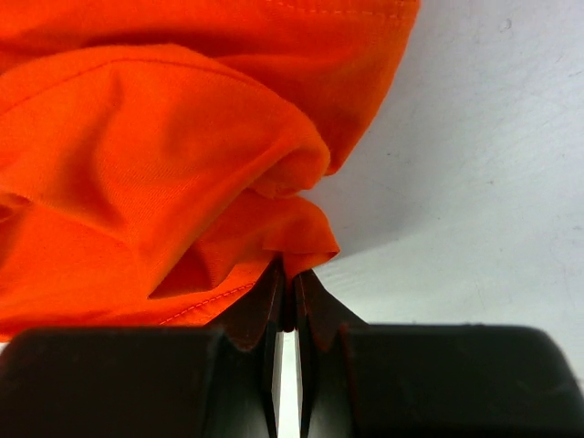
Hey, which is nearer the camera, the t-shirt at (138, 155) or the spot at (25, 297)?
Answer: the t-shirt at (138, 155)
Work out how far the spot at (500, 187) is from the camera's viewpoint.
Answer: 13.0 centimetres
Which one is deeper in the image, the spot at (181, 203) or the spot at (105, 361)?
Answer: the spot at (181, 203)
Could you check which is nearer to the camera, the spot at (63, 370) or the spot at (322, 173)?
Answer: the spot at (63, 370)
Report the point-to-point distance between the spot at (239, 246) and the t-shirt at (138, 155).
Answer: 4.7 centimetres
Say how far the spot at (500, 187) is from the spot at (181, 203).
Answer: 11.2 centimetres
